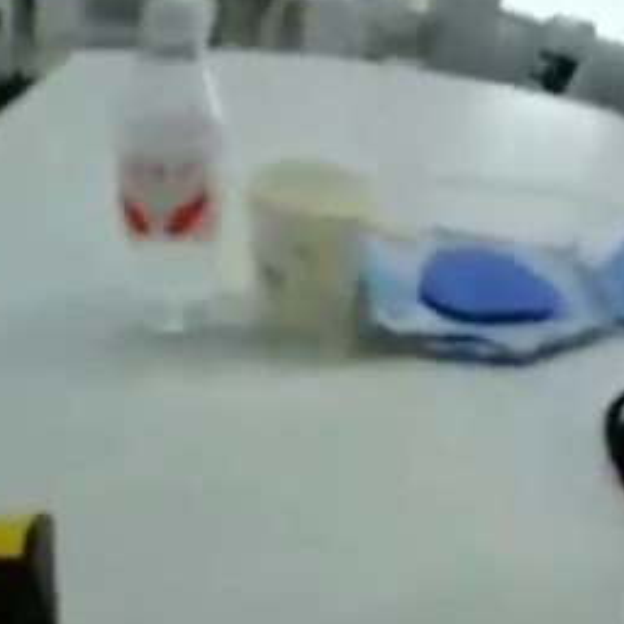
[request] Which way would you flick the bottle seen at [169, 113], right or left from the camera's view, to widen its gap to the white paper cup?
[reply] Left.
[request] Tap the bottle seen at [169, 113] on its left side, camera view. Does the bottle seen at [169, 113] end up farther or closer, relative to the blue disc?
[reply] Closer.
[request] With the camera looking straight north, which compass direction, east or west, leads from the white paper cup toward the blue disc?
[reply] East.
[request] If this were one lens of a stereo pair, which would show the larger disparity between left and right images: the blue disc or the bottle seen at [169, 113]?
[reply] The bottle.
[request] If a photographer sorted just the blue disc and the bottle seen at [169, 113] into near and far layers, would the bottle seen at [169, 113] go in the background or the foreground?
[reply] The foreground.
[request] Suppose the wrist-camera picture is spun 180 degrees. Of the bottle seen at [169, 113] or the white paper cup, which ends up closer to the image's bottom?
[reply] The bottle.
